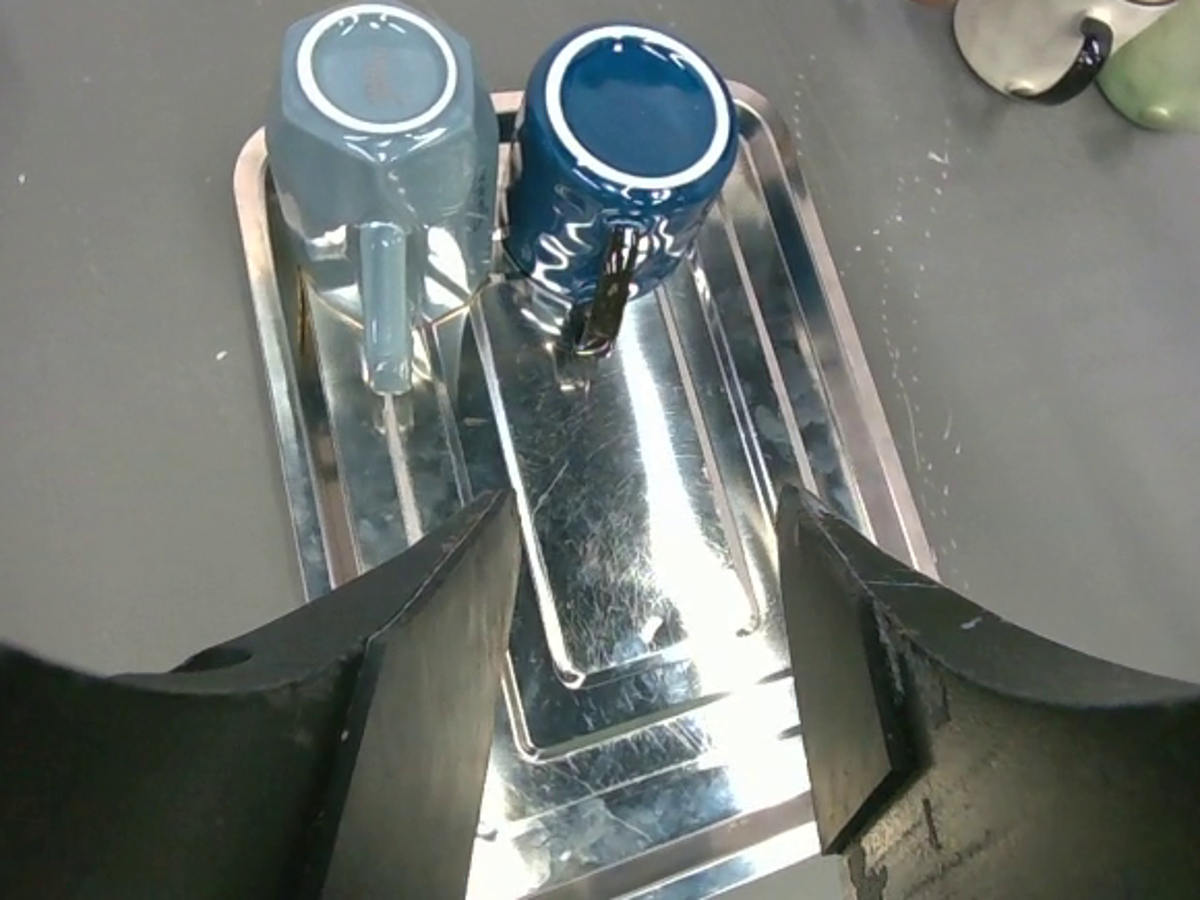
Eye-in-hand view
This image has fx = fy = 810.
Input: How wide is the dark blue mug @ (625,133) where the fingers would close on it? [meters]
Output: Around 0.078 meters.
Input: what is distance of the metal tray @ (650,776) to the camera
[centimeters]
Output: Around 31.8 centimeters.
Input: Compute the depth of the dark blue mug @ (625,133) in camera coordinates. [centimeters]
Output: Around 29.5 centimeters.
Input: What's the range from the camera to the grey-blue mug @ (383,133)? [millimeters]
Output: Around 242 millimeters.
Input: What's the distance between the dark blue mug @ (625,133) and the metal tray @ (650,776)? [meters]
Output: Around 0.248 meters.
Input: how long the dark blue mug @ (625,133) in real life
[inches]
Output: Around 4.5 inches.
